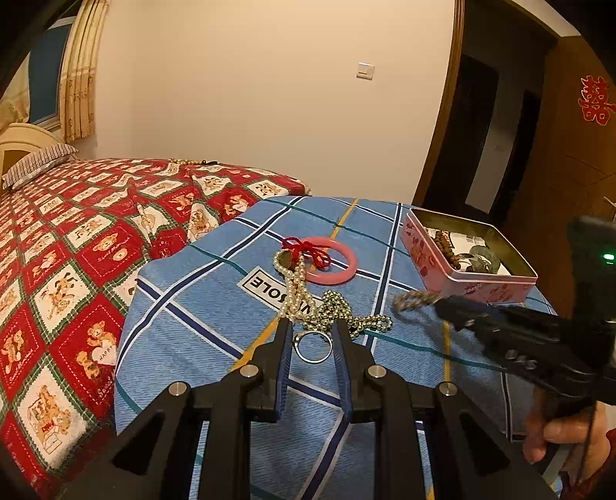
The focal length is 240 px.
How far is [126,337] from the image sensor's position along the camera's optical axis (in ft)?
0.445

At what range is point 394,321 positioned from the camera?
0.691ft

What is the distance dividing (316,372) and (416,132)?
4.419ft

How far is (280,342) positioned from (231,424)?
4.7 cm

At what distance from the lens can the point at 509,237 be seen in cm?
123.6

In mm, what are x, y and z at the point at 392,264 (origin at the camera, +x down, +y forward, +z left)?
(-2, 286, -103)

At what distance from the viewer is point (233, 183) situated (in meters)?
0.423

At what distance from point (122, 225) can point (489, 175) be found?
3.446 m

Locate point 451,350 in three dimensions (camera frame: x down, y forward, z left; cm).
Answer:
(8.2, 18.7, -13.4)

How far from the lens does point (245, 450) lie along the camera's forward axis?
4.5 centimetres

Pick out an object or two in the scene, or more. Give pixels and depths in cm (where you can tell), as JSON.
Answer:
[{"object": "pearl necklace", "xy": [297, 292]}, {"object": "dark doorway", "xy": [482, 133], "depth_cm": 198.5}, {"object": "gold ball chain", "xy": [347, 315]}, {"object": "silver ring", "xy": [313, 346]}, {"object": "pink bangle", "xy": [335, 265]}, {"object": "blue checked cloth", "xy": [216, 315], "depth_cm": 17.1}]

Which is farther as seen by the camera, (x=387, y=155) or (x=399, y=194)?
(x=399, y=194)

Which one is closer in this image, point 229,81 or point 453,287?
point 453,287

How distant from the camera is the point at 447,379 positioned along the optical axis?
16.2cm

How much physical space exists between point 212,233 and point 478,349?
12.68 inches

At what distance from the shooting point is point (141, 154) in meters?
1.498

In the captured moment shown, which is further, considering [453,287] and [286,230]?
[286,230]

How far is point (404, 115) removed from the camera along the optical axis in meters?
1.031
